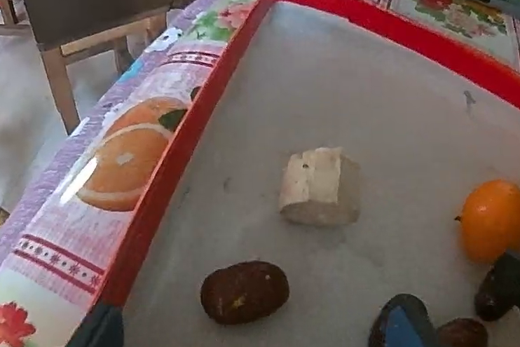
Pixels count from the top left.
true width of the white cube	2.8 centimeters
the white cube z distance from camera	14.7 centimeters
